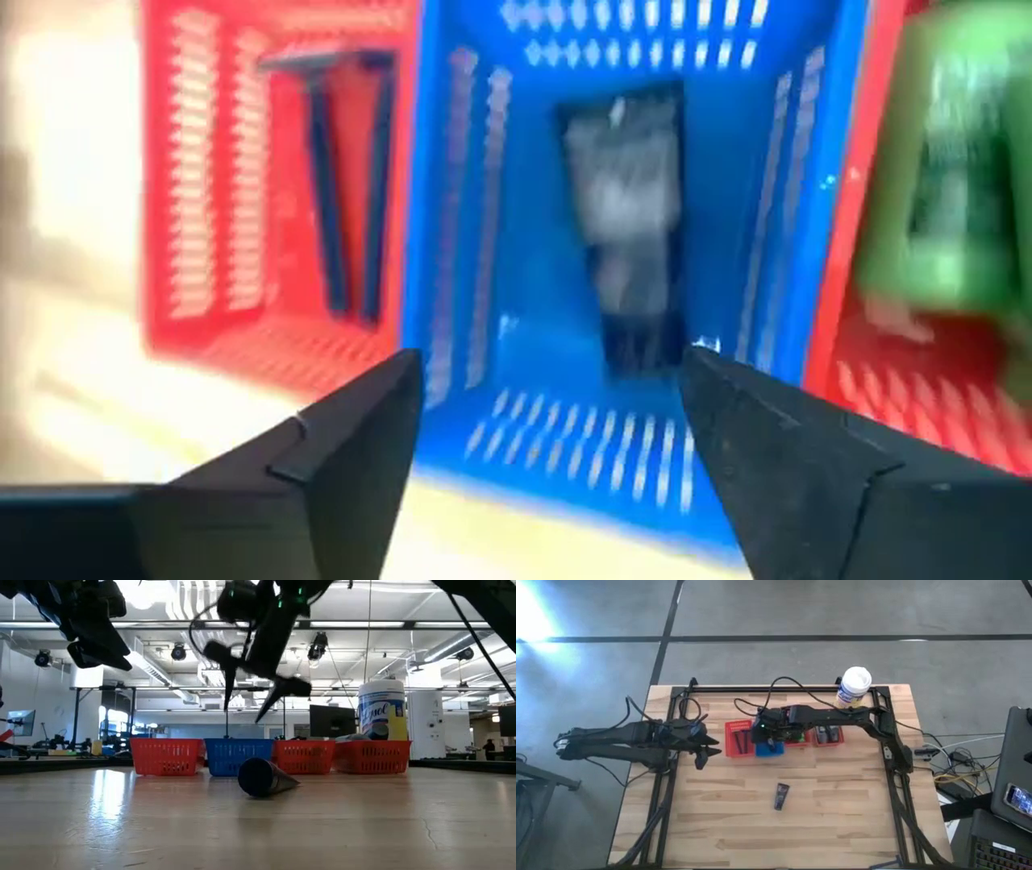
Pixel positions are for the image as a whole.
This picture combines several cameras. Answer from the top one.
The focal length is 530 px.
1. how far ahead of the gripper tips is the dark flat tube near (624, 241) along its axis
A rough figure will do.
7 cm
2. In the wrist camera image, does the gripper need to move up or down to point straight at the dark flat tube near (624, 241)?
Up
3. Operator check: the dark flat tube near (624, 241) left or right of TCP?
Right
